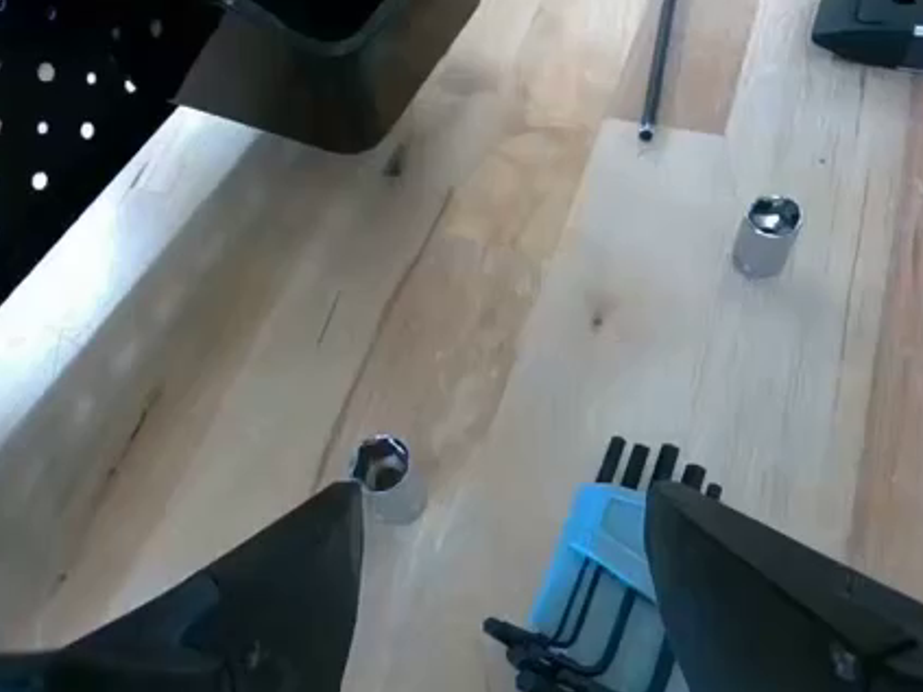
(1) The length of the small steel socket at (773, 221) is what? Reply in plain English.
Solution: The estimate for the length of the small steel socket at (773, 221) is 2.6 centimetres.
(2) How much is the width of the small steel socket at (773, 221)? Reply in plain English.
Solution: To grasp the small steel socket at (773, 221), the gripper must open about 1.6 centimetres.
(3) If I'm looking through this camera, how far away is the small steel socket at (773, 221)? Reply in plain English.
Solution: From the viewpoint of this photo, the small steel socket at (773, 221) is 21.1 centimetres away.
